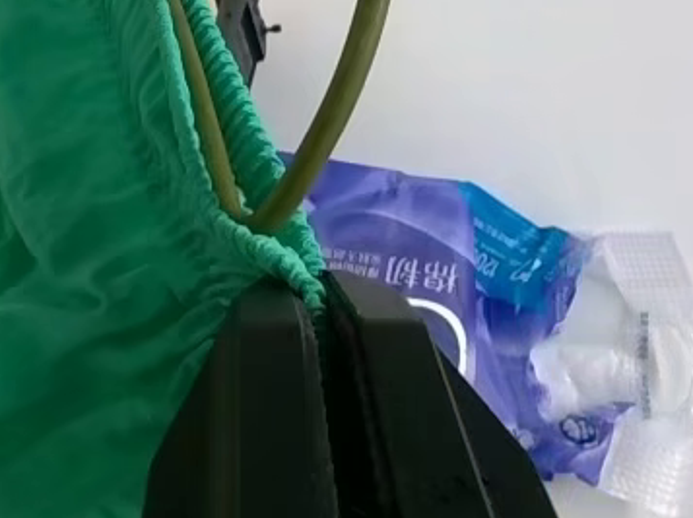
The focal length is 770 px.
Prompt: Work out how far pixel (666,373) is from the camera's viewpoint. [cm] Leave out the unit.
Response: 63.5

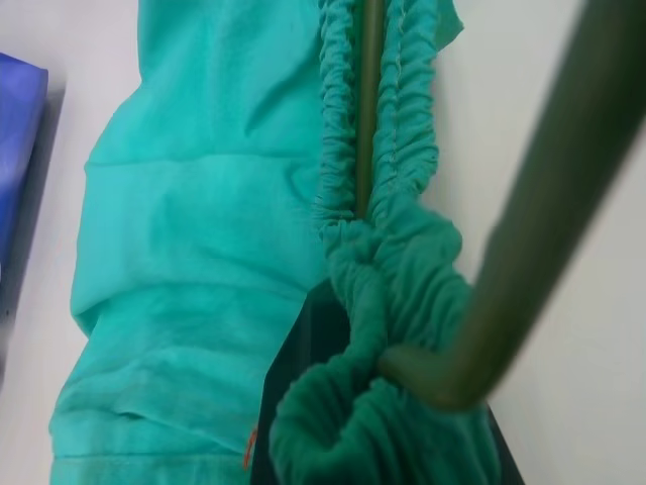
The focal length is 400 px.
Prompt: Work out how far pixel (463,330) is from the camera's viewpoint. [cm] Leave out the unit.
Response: 7.7

